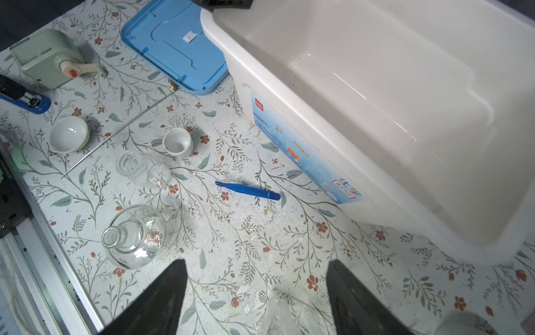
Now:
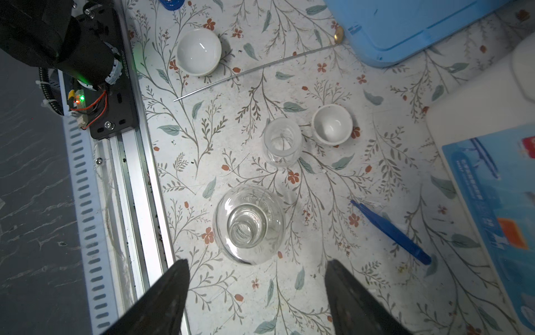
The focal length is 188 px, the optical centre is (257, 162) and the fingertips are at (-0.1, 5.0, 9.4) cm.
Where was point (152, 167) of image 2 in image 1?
[53, 240]
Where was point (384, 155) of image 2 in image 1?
[228, 145]
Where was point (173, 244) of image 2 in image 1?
[89, 294]
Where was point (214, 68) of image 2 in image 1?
[86, 140]
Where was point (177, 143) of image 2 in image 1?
[72, 210]
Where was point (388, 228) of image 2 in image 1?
[248, 190]
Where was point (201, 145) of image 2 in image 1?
[93, 201]
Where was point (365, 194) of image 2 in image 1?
[226, 175]
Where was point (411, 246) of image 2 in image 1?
[265, 193]
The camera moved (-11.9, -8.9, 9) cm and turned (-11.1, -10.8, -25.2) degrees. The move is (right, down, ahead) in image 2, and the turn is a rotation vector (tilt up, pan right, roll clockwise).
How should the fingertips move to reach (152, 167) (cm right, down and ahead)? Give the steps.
Match in image 1: (53, 240)
Lens distortion: small, but non-square pixels can throw off triangulation
Depth ≈ 26.9 cm
Right of the camera = (x - centre x) × depth / focal length = (152 - 257) × 26.9 / 188 = -15.0 cm
Down from the camera = (y - centre y) × depth / focal length = (167 - 162) × 26.9 / 188 = 0.7 cm
Offset = (right, down, depth) - fingertips = (-15.0, 0.7, 26.9) - (-0.1, 5.0, 9.4) = (-14.9, -4.3, 17.5) cm
Between the fingers? no
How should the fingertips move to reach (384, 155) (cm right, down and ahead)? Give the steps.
Match in image 1: (228, 145)
Lens distortion: small
With the camera's turn undone = (228, 145) rotated by (11.1, 10.8, 25.2) degrees = (281, 105)
Disparity in x = 281 - 384 = -103 px
Pixels from centre = 281 - 257 = 24 px
Depth = (focal length × move right - pixels from centre × move ahead) / disparity = (188 × (-11.9) - 24 × 9) / (-103) = (-2237.2 - 216) / (-103) = -2453.2 / (-103) = 23.8 cm
Right of the camera = (x - centre x) × depth / focal length = (384 - 257) × 23.8 / 188 = 16.1 cm
Down from the camera = (y - centre y) × depth / focal length = (155 - 162) × 23.8 / 188 = -0.9 cm
Offset = (right, down, depth) - fingertips = (16.1, -0.9, 23.8) - (-0.1, 5.0, 9.4) = (16.2, -5.9, 14.4) cm
Between the fingers? no
